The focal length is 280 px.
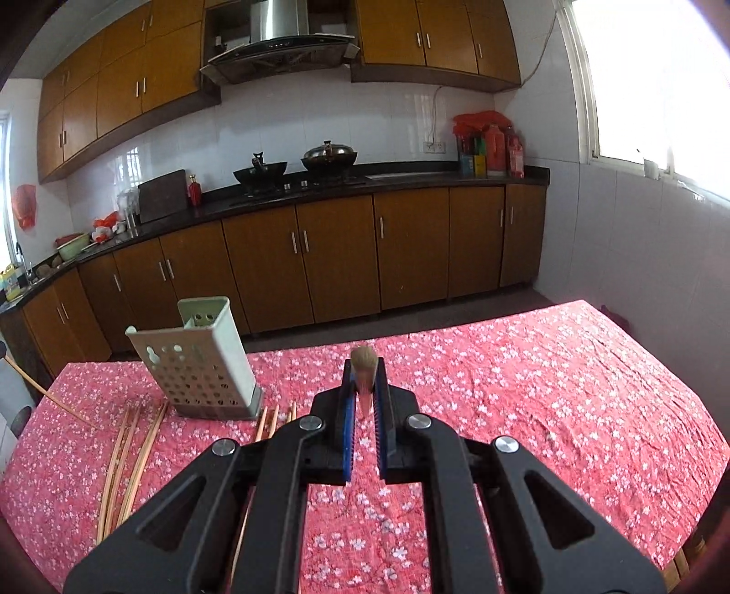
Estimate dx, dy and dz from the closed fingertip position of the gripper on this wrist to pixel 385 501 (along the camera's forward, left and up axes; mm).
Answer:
(77, -18, -148)

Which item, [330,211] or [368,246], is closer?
[330,211]

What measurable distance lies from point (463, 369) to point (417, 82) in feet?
6.32

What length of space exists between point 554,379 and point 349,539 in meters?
0.32

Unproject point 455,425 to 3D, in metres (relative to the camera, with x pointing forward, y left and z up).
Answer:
(0.277, -0.100, -0.141)

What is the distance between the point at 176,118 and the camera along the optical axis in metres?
1.28

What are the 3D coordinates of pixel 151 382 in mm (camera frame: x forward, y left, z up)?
(349, 348, -140)

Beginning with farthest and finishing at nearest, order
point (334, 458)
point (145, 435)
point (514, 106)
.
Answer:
point (514, 106) > point (145, 435) > point (334, 458)

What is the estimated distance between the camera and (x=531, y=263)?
164.5 centimetres

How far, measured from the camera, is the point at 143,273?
3.879 ft

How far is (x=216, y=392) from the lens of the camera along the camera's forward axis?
28.2 centimetres

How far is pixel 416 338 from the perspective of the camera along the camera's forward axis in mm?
433

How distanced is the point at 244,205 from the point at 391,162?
1.04 metres

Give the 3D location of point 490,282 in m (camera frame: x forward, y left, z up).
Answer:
(1.644, -0.787, 0.092)

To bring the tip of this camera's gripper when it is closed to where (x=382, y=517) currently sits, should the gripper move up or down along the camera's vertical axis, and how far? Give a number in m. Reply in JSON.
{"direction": "down", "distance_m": 0.156}

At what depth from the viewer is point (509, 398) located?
0.30 m

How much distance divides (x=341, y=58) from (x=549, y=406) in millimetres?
1881

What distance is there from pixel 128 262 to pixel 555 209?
252.5cm

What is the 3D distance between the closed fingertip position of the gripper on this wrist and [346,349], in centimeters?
29.4

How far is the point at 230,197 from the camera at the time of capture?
159.1 centimetres

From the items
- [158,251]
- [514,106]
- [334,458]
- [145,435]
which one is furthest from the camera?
[514,106]

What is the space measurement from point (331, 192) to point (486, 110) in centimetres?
148.6

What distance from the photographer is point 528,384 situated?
31.4 centimetres

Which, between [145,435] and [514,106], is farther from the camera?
[514,106]

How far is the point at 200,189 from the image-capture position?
1.52 m

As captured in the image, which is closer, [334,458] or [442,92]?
[334,458]

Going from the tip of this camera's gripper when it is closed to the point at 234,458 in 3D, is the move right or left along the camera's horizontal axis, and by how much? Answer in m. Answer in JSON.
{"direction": "left", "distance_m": 0.034}
